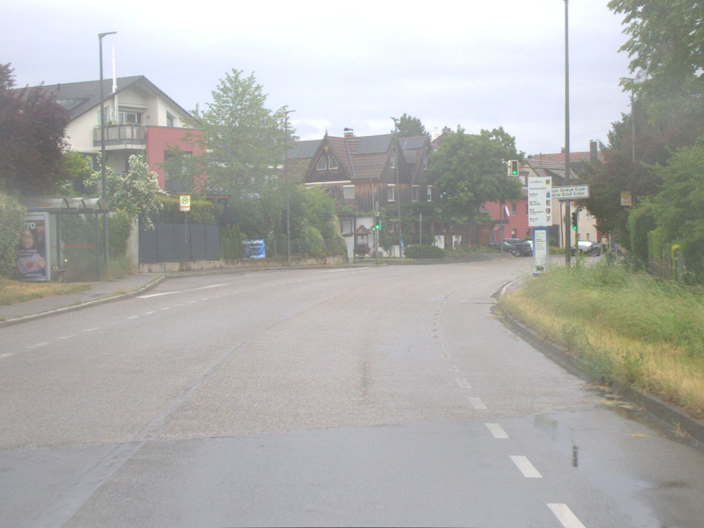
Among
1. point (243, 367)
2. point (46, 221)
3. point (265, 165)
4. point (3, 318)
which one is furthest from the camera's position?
point (265, 165)

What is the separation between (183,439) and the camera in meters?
11.7

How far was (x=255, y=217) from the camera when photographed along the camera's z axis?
3090 inches

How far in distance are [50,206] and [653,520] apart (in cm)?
3783

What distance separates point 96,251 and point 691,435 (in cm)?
4094

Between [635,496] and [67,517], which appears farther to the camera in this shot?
[635,496]

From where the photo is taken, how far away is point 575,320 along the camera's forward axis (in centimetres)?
2363

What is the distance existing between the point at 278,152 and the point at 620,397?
2559 inches

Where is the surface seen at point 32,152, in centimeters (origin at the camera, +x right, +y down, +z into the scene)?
(-965, -334, 4543)

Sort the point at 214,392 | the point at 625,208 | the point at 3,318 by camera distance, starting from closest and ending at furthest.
the point at 214,392 < the point at 3,318 < the point at 625,208

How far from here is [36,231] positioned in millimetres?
44175

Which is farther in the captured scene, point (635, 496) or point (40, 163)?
point (40, 163)

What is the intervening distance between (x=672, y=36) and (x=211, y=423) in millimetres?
17723

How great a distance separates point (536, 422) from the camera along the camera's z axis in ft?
43.5

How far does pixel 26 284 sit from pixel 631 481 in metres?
29.7

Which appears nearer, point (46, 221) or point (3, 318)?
point (3, 318)

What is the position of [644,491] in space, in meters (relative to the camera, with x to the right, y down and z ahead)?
(1.82, 1.40, 9.38)

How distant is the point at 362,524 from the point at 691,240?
3591 cm

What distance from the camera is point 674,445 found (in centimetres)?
1143

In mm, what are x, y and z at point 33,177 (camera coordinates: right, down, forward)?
(-9904, -2667, 46746)

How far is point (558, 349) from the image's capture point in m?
21.4

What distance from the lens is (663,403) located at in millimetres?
13448

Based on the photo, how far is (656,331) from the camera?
1907cm
